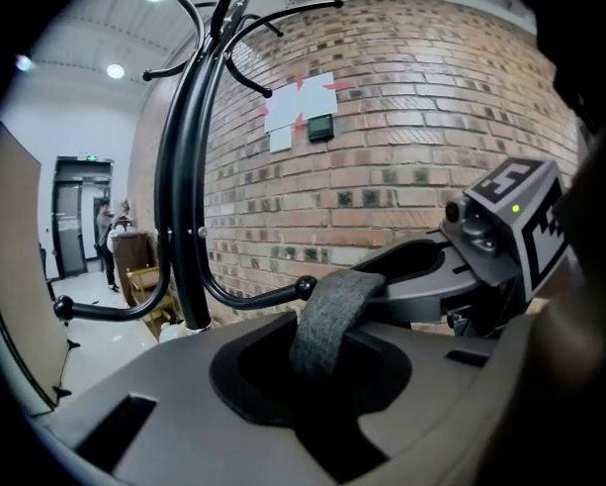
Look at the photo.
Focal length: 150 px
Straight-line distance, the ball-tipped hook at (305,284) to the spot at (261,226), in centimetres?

48.7 cm

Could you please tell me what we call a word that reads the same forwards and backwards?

A palindrome

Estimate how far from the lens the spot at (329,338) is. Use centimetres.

8.3 cm

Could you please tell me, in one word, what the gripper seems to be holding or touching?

Strap

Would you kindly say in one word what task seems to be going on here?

Hanging

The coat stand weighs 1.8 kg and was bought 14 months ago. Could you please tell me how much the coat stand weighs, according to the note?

1.8 kg

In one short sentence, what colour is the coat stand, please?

The coat stand is black.

